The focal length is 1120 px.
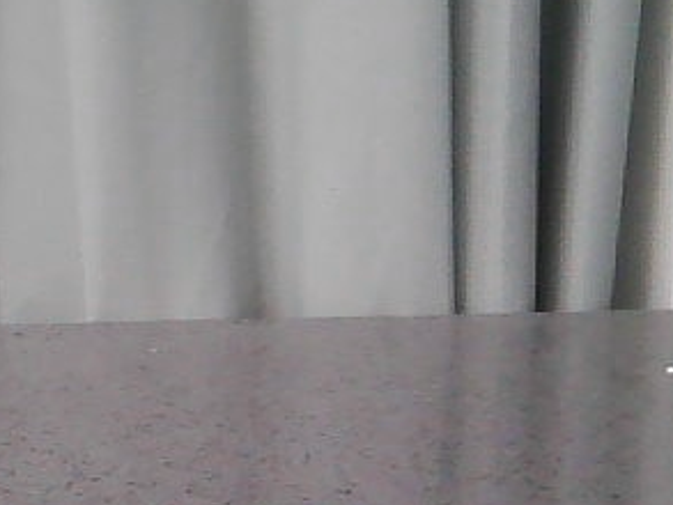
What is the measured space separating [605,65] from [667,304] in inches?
6.07

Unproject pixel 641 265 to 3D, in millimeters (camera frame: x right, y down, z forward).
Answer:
(191, 9, 743)

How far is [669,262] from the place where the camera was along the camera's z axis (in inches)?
28.85

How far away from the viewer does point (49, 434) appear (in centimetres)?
50.4

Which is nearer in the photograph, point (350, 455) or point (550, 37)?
point (350, 455)

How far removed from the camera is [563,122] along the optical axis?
0.722 meters

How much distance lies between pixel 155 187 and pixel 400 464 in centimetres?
27.9

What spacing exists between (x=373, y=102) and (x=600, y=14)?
0.466ft

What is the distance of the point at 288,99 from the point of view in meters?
0.691

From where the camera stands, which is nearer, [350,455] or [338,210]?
[350,455]

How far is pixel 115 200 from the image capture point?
681 mm

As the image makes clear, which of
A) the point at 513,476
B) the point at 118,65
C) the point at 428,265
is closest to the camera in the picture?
the point at 513,476

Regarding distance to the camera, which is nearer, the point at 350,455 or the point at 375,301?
the point at 350,455

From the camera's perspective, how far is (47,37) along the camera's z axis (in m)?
0.677

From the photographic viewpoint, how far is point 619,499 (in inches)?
17.74

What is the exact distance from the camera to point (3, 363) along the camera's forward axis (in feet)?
1.990

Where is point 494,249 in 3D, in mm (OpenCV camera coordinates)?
(97, -2, 716)

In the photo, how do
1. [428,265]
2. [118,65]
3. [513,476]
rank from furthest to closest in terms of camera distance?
[428,265]
[118,65]
[513,476]

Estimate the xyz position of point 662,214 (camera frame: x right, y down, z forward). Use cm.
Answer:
(19.9, -2.2, 73.0)

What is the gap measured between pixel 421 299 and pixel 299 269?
0.078 m

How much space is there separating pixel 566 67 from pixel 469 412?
0.870ft

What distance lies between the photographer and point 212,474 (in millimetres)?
465

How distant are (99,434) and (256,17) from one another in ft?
0.957
